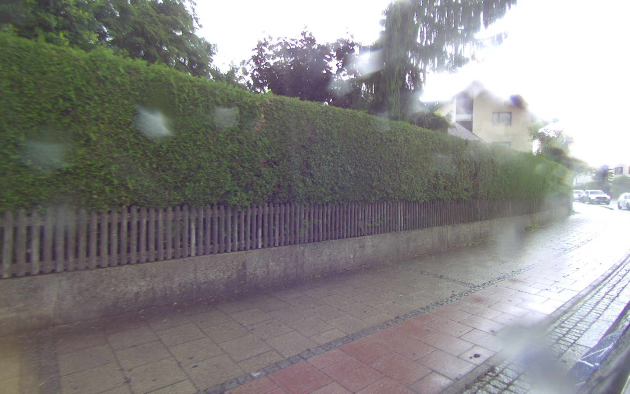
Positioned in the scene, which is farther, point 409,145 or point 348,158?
point 409,145

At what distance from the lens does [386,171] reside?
20.1 feet

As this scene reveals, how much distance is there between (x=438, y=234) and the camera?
295 inches

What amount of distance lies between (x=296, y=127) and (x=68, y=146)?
8.69 feet

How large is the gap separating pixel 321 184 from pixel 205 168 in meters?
1.82

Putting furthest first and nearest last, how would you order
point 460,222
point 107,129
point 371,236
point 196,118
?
1. point 460,222
2. point 371,236
3. point 196,118
4. point 107,129

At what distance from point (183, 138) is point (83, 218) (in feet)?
4.08

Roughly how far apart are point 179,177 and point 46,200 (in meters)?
1.19

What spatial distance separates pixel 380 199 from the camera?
6204 mm

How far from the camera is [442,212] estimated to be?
7.77 meters

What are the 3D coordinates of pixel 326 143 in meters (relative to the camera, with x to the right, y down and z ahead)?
(0.17, -0.77, 5.17)

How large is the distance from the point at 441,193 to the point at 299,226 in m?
3.85

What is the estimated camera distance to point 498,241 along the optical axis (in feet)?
28.7

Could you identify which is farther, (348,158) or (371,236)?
(371,236)

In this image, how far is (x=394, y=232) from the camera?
6.44m

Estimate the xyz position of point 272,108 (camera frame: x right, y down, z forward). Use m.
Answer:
(-0.58, -1.15, 4.64)

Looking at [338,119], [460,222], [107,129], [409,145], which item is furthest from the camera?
[460,222]

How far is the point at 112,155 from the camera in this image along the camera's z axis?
3.39 m

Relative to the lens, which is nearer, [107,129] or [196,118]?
[107,129]

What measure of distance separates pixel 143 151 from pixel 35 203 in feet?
3.31

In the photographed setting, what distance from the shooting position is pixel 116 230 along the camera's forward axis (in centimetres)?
346

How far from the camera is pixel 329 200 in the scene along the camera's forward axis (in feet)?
17.6

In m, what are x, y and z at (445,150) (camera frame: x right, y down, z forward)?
(2.84, -0.98, 7.49)
